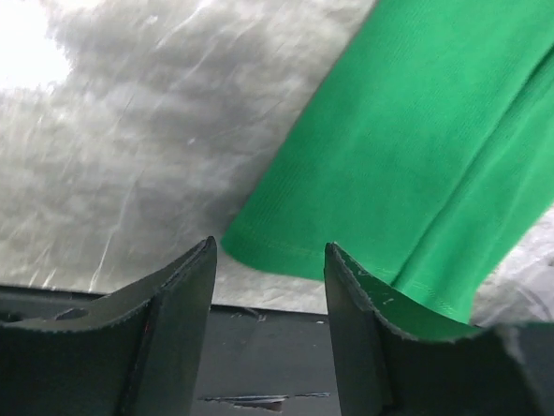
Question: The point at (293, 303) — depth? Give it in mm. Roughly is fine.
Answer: The distance from the camera to the point at (293, 303) comes out to 210 mm.

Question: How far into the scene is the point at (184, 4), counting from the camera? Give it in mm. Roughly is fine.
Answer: The point at (184, 4) is at a depth of 121 mm.

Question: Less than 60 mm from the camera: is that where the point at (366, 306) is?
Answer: nope

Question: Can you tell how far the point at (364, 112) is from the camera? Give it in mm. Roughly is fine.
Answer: The depth of the point at (364, 112) is 154 mm.

